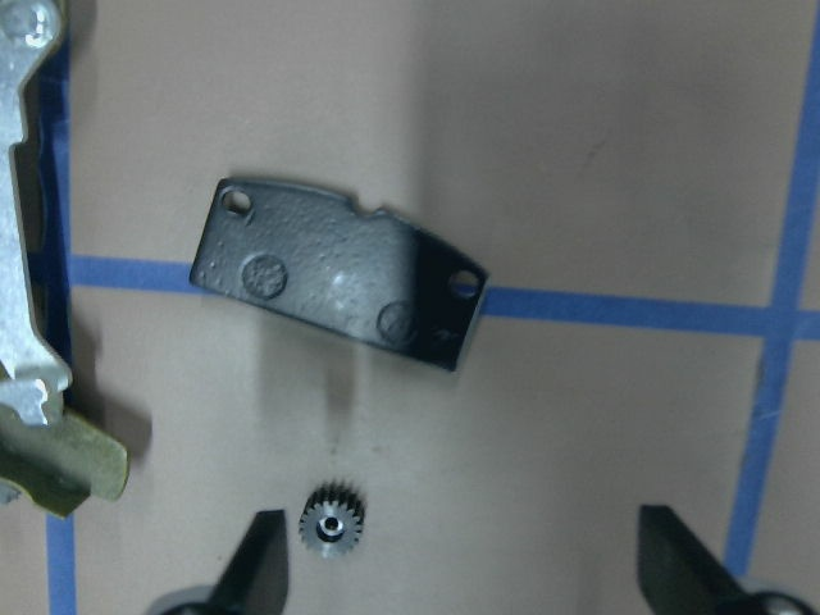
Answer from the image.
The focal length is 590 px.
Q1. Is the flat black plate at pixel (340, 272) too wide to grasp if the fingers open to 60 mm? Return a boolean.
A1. false

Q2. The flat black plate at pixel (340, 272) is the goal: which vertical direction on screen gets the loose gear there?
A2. up

